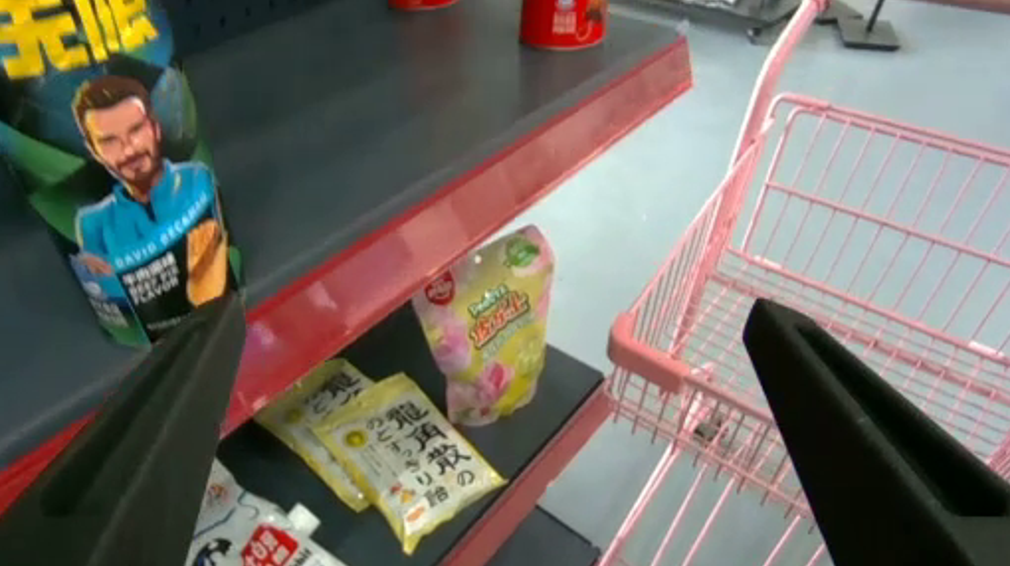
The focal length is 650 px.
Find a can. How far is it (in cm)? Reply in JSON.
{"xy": [52, 46], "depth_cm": 19.6}
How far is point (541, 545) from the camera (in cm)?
103.2
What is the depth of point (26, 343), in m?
0.285
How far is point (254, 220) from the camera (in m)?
0.330
